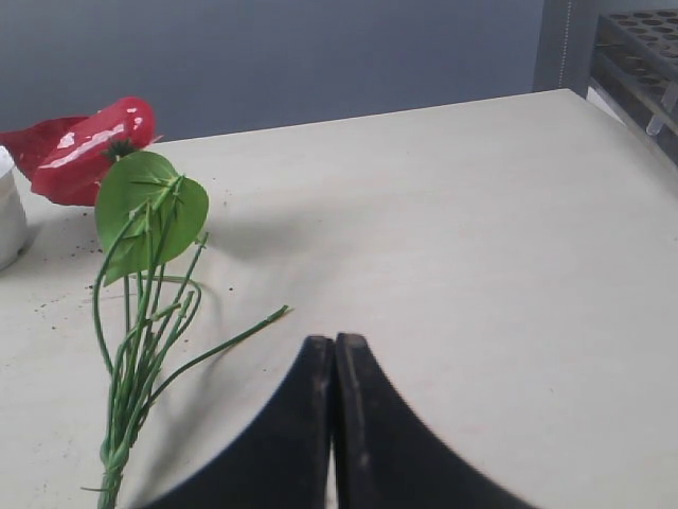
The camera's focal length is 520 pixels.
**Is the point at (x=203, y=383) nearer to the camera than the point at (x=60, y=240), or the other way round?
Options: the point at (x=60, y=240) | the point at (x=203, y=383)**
the point at (x=203, y=383)

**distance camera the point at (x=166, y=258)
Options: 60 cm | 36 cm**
36 cm

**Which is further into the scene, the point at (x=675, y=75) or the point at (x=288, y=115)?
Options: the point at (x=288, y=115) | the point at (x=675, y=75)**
the point at (x=288, y=115)

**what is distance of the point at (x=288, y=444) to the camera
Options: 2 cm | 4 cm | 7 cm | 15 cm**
7 cm

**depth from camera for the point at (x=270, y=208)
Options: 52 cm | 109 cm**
52 cm

